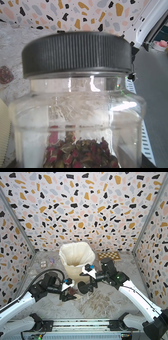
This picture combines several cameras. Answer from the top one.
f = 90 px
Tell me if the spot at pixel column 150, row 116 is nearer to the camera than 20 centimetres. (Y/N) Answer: N
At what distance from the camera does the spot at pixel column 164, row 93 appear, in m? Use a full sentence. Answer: Along the camera's viewing axis, the spot at pixel column 164, row 93 is 0.449 metres out.
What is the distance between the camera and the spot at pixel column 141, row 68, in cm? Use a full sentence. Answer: The depth of the spot at pixel column 141, row 68 is 53.5 centimetres.
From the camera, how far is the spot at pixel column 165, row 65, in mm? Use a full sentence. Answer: The spot at pixel column 165, row 65 lies at roughly 593 millimetres from the camera.
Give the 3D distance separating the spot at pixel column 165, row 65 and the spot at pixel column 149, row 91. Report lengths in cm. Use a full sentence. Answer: From the spot at pixel column 165, row 65 to the spot at pixel column 149, row 91 it is 28.1 centimetres.
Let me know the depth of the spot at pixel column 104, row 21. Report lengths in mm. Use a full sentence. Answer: The spot at pixel column 104, row 21 lies at roughly 588 millimetres from the camera.
